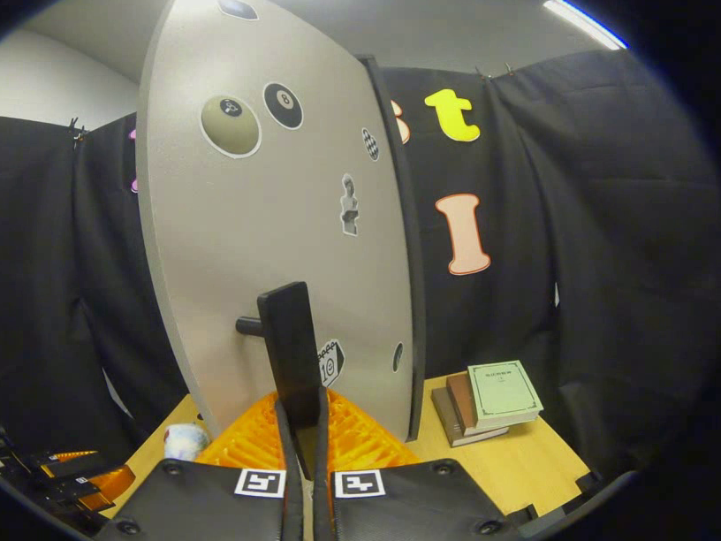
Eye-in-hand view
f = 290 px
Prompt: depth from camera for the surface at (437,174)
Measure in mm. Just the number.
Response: 583

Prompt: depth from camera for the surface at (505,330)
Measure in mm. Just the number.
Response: 625

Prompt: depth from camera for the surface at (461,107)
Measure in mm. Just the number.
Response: 575

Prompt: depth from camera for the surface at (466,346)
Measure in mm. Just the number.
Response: 641

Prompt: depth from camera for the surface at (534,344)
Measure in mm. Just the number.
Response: 592

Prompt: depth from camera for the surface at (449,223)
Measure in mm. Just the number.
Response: 594

